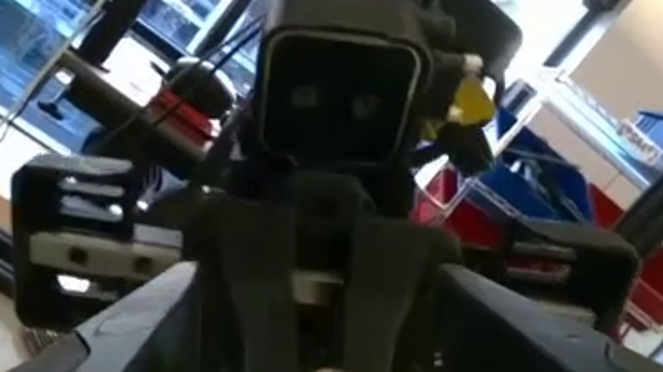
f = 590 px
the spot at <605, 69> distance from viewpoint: 3.13 m
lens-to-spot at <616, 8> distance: 3.18 m
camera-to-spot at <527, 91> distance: 2.59 m
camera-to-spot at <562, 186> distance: 2.40 m
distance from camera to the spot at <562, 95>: 2.56 m
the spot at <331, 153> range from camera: 0.19 m
